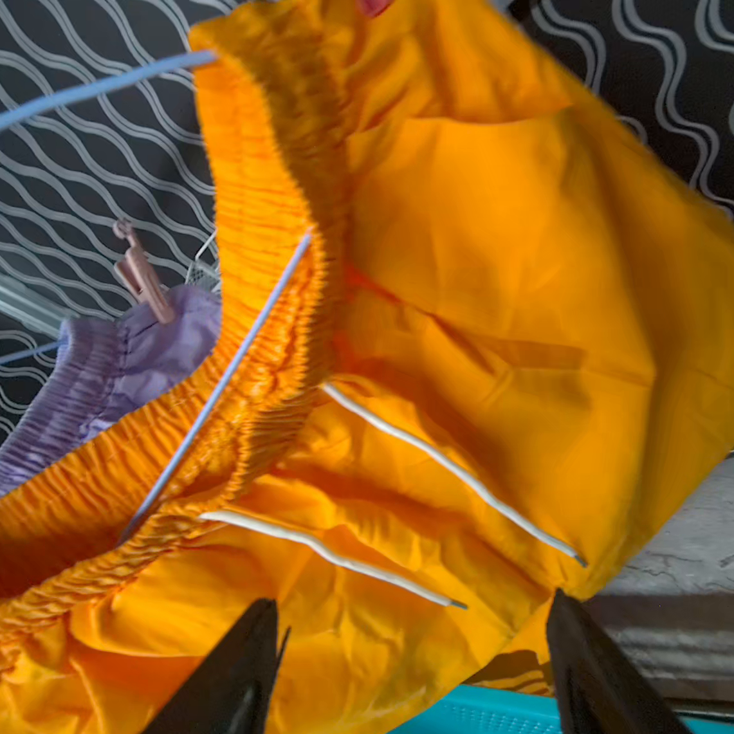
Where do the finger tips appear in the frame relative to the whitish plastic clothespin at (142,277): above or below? below
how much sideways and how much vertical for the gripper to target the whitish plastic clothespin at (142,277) 221 mm to the left, 1 mm up
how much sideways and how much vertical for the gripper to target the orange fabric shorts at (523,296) 55 mm to the right, 21 mm up
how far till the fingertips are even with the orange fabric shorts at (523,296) ~165 mm
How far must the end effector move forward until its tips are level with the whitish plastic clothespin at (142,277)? ~275 mm
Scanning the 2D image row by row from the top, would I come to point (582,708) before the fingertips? no
